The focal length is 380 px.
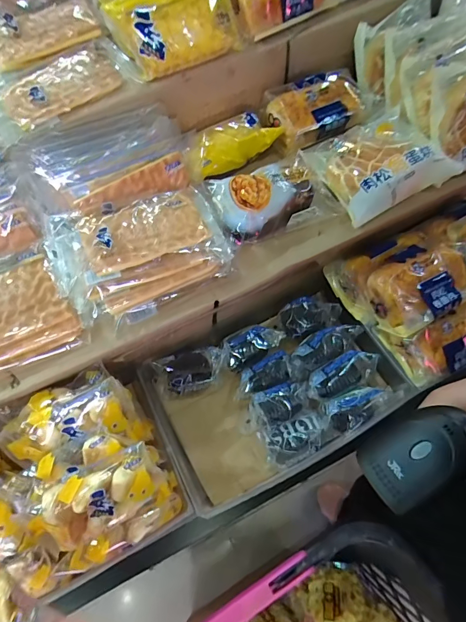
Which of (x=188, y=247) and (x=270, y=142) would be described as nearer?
(x=188, y=247)

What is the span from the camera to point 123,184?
0.41 meters

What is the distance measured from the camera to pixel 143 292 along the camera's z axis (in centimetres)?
39.2

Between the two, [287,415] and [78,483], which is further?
[287,415]

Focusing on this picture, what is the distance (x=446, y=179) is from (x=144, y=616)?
1547mm

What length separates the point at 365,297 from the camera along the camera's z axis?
483 millimetres

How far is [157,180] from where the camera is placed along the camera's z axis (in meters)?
0.42

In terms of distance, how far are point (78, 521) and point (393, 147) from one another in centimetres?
52.1

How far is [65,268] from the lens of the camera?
37.4 cm

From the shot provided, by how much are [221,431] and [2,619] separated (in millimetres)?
290

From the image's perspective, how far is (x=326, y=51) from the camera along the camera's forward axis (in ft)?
1.67

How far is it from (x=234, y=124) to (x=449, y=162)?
25.9cm

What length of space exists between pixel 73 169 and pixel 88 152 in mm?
26

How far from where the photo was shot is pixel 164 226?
1.288 ft

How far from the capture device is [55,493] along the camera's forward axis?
0.35m

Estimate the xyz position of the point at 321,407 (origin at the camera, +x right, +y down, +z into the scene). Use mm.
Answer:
(115, 126, 494)

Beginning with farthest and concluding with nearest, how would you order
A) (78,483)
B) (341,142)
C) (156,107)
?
(341,142)
(156,107)
(78,483)

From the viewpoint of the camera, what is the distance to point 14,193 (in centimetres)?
39.2

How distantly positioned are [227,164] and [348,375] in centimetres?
30.9

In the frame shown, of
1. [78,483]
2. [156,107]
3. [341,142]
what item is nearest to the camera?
[78,483]

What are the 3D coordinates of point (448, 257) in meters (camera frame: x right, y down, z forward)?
(0.263, -0.065, 0.463)

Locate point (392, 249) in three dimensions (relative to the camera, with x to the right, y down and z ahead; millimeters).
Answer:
(207, -80, 490)

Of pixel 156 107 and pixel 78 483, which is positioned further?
pixel 156 107
